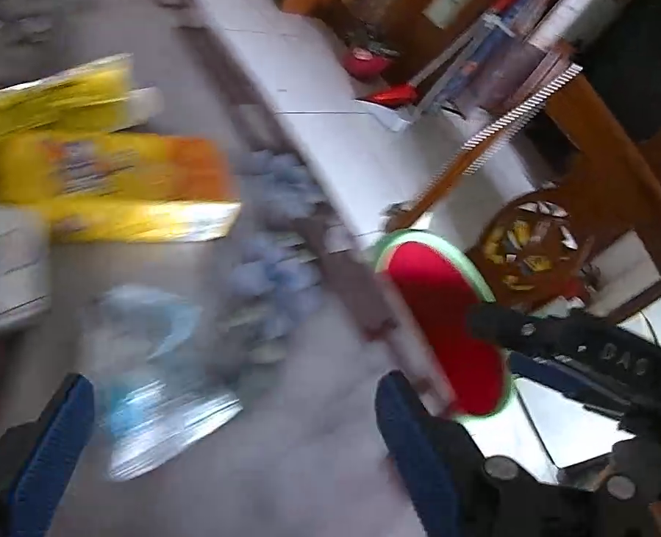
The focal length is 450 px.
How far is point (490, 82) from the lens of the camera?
2.436 m

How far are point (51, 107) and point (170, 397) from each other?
7.50 inches

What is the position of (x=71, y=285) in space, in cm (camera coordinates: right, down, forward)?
(-13.9, 1.0, 21.6)

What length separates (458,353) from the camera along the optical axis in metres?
0.607

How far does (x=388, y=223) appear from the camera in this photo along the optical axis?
811mm

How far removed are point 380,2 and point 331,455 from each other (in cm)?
250.6

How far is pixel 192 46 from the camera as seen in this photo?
385 mm

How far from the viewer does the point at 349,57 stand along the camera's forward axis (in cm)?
215.0

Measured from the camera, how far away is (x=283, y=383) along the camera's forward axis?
0.262 m

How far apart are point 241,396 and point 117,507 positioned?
93mm

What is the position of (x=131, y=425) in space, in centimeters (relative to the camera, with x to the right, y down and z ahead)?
(-8.4, 7.0, 17.6)

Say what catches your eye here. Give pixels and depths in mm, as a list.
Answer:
- patterned tablecloth [300,505]: 229 mm

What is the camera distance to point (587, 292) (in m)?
1.669

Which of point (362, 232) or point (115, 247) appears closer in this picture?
point (115, 247)

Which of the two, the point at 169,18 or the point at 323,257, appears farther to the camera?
the point at 169,18

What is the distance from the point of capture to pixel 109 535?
0.547ft

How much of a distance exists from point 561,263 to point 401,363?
487 mm

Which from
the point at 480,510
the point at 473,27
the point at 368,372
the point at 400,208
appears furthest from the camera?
the point at 473,27
